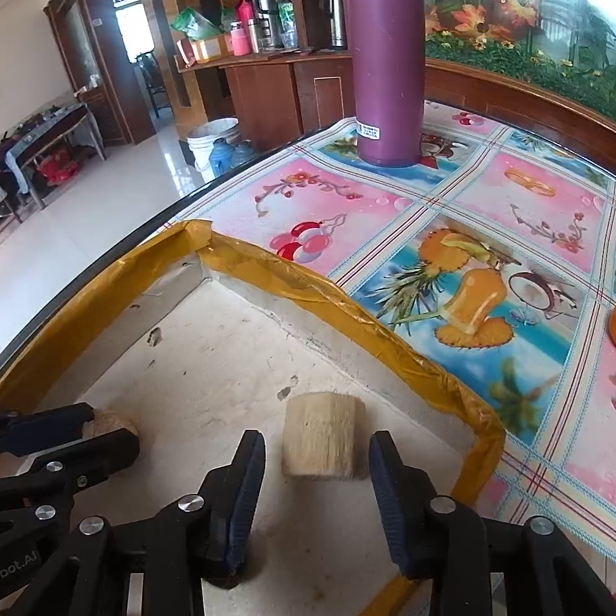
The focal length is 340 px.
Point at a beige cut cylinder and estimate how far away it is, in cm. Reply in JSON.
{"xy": [320, 420], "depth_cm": 11.6}
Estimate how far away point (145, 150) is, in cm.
248.2
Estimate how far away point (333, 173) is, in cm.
26.8
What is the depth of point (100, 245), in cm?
165.5
